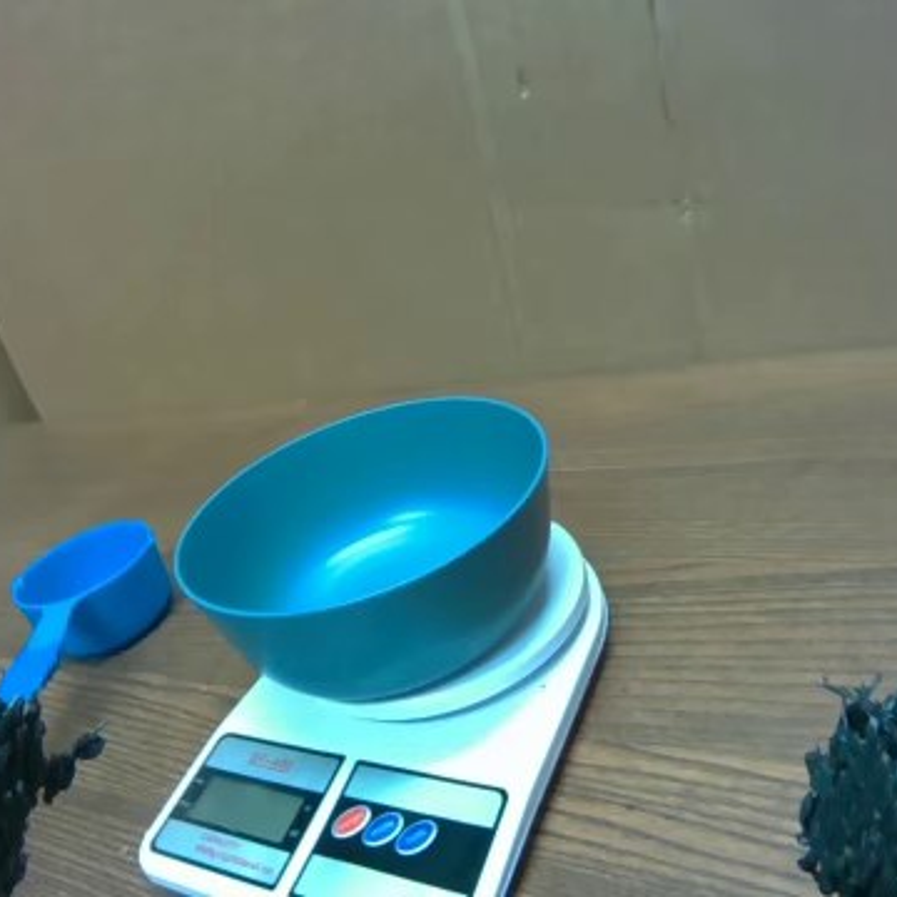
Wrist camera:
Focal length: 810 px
How far off is the kitchen scale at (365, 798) from the fingertips in each gripper direction? -> 29 millimetres to the left, 180 millimetres down and 152 millimetres forward, relative to the hand.
Which way must you shift to be aligned with the round deep blue plastic bowl at (360, 556): left or right? -> Left, judging by the image.
Could you work out how far sideways the hand needs to shift to line up with the blue scoop at (93, 594)? -> 200 millimetres to the left to line up with the blue scoop at (93, 594).
